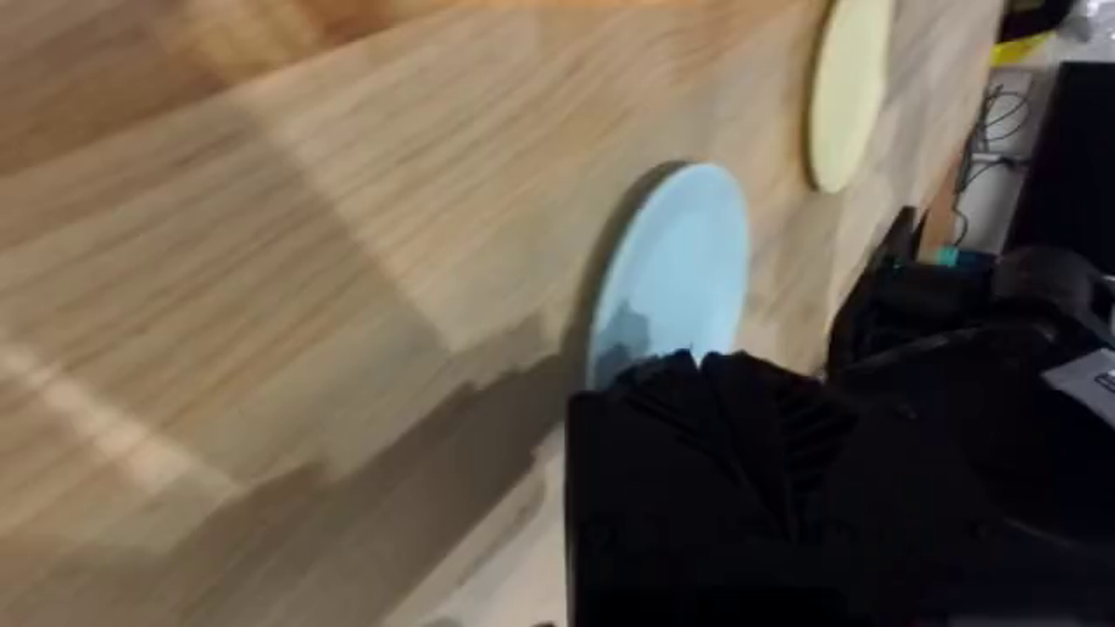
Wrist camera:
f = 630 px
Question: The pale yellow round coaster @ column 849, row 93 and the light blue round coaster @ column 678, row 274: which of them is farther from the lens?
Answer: the pale yellow round coaster

